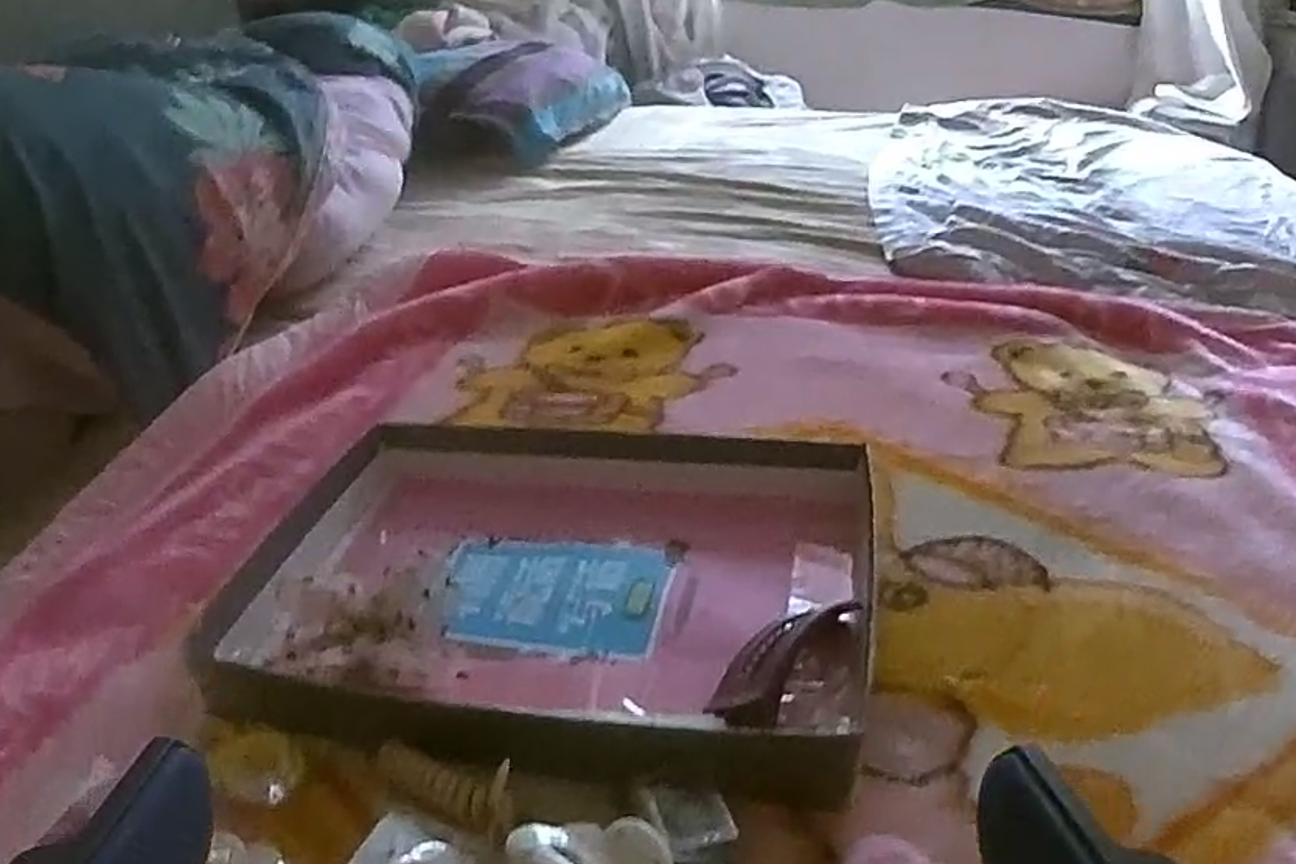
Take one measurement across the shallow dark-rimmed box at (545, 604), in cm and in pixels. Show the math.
True size ~ 31.5 cm
Opposite edges: (228, 582), (872, 628)
Size in pixels = sqrt((872 - 228)**2 + (628 - 582)**2) = 646 px
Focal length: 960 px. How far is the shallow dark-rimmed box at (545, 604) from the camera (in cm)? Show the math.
Distance = focal length * true size / size in pixels = 960 * 31.5 / 646 = 46.8 cm
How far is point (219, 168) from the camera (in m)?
0.679
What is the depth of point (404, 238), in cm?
110.6
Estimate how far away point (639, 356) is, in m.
0.727
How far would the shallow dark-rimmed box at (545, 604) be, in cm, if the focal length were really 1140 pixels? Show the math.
Distance = focal length * true size / size in pixels = 1140 * 31.5 / 646 = 55.6 cm
